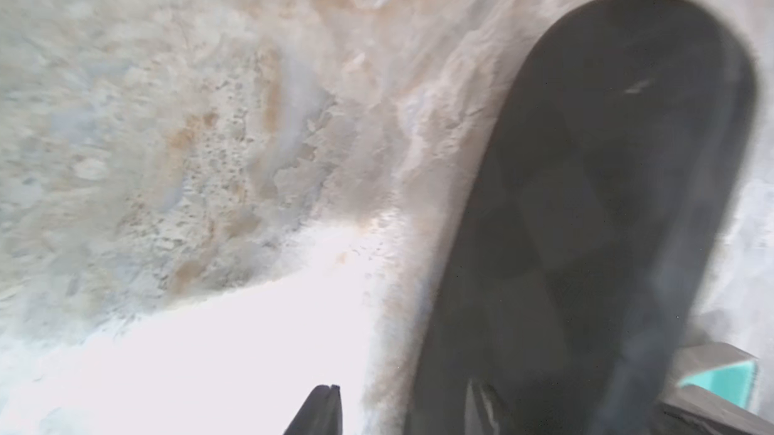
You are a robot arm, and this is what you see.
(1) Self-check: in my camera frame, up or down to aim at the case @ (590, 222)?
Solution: up
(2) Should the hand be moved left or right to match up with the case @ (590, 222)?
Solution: right
